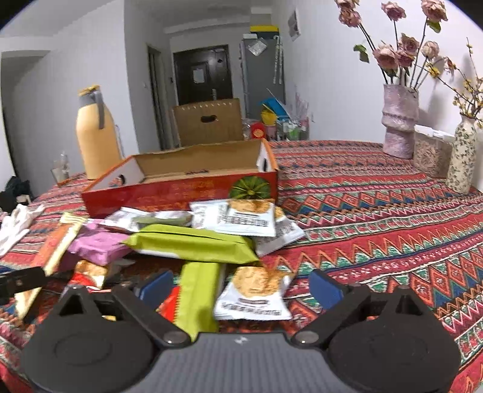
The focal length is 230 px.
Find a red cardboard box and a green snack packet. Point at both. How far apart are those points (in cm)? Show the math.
Red cardboard box: pixel (215, 167), depth: about 51.7 cm
Green snack packet: pixel (160, 240), depth: about 21.5 cm
Offset across the image: about 14.4 cm
Depth offset = 51.7 - 21.5 = 30.2 cm
Straight-line distance = sqrt(offset across the image^2 + depth offset^2) = sqrt(14.4^2 + 30.2^2) = 33.5 cm
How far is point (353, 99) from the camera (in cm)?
104.0
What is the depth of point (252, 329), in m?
0.17
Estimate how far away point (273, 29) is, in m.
2.31
